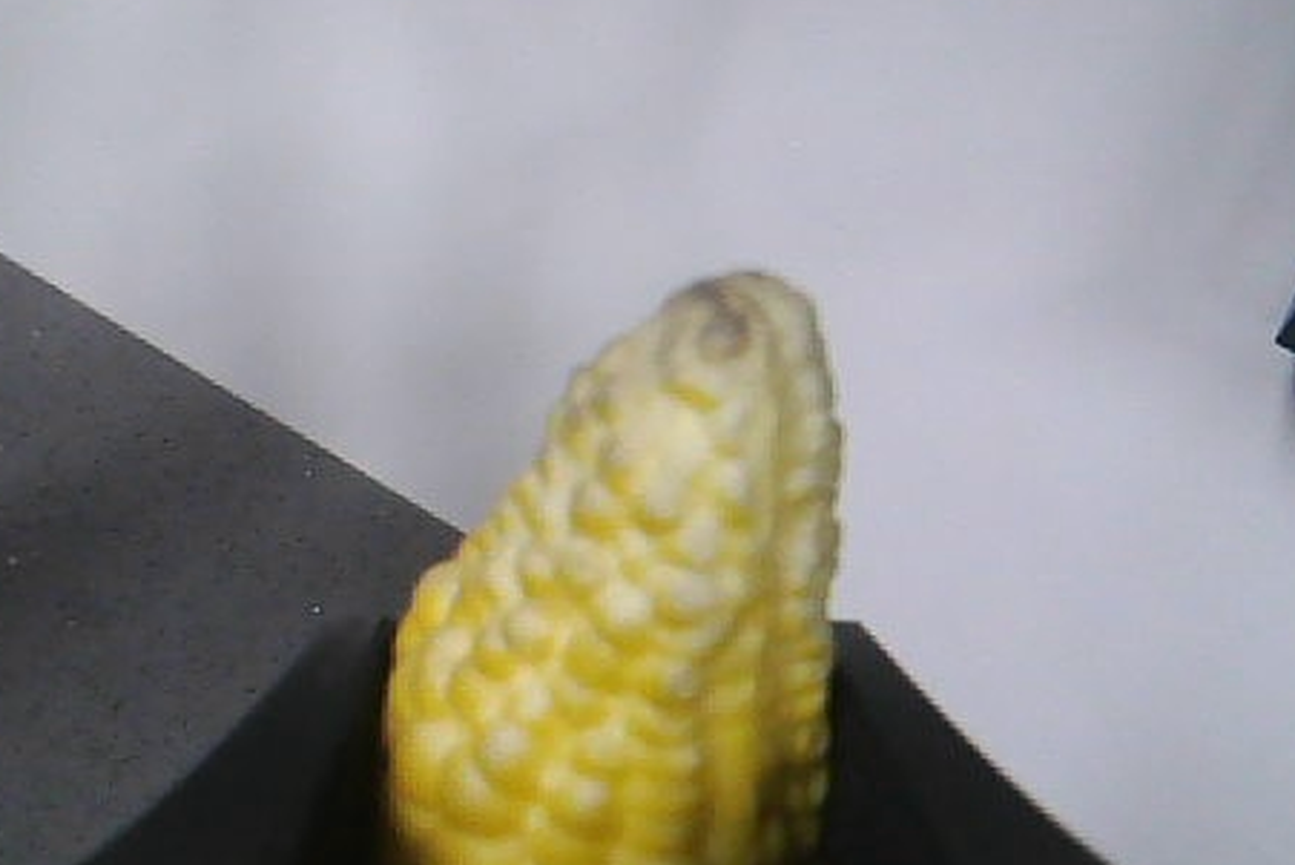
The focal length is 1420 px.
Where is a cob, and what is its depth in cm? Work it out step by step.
Pixel: (610, 731)
Edges: (395, 672), (826, 716)
Size in the image = √((826 - 395)² + (716 - 672)²) = 433 px
Actual size ≈ 3.1 cm
Distance = focal length × actual size / size in the image = 1420 × 3.1 / 433 = 10.2 cm
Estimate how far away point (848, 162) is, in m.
0.52
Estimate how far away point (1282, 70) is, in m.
0.43
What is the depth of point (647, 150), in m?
0.57
